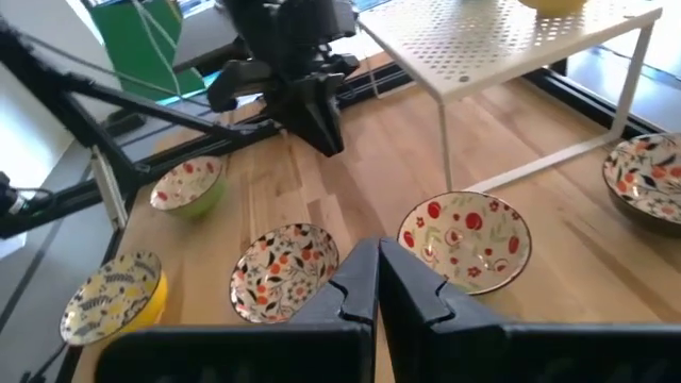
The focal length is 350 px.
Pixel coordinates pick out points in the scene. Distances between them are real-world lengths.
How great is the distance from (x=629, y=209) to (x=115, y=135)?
379.5cm

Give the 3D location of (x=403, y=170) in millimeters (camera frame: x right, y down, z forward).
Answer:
(83, -31, 499)

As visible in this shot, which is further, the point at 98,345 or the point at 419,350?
the point at 98,345

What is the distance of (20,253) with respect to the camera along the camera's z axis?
221.1 cm

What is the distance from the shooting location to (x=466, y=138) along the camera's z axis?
0.51 meters

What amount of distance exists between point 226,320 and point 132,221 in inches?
12.58

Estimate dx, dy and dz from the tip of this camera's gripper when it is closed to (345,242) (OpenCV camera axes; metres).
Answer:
(-0.012, 0.044, 0.325)

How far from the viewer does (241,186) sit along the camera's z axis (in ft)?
1.91

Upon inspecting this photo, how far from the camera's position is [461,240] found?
0.38 metres

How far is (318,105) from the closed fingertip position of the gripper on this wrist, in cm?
25.7

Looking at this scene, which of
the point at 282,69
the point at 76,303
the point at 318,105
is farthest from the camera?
the point at 76,303

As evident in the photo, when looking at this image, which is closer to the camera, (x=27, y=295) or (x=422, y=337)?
(x=422, y=337)

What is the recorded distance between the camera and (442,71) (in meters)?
0.36

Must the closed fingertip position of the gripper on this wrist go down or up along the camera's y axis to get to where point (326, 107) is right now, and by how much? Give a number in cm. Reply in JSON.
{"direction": "up", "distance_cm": 10.2}

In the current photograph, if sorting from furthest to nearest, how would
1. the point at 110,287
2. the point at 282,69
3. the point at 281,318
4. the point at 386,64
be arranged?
the point at 386,64
the point at 110,287
the point at 281,318
the point at 282,69

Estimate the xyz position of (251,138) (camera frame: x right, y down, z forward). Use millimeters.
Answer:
(-183, -103, 667)

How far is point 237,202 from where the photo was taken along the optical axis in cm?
55.2

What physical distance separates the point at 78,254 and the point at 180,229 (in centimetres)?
200.9

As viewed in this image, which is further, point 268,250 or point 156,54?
point 156,54

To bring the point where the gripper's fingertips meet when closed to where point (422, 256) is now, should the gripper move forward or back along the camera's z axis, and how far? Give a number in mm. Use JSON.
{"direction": "forward", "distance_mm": 255}

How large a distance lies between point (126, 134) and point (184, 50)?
2643mm

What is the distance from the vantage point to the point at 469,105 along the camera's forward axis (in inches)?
22.34

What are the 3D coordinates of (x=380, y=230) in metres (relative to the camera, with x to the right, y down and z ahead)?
(0.042, 0.048, 0.432)

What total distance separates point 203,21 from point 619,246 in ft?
4.55

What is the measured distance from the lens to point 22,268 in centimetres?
207.5

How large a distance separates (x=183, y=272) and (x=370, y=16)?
0.47 metres

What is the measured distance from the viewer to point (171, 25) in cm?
275.2
